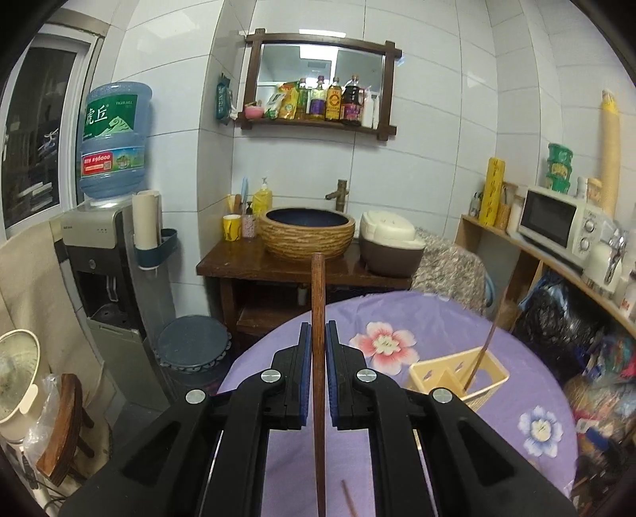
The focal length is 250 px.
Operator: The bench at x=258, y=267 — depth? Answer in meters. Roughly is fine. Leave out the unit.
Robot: 0.83
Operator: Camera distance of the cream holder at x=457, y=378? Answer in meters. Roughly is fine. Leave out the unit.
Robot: 0.30
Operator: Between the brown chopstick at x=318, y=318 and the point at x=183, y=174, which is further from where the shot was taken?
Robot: point at x=183, y=174
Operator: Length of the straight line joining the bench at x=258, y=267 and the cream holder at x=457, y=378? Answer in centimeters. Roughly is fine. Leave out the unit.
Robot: 70
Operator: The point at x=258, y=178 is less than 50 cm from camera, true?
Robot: No.
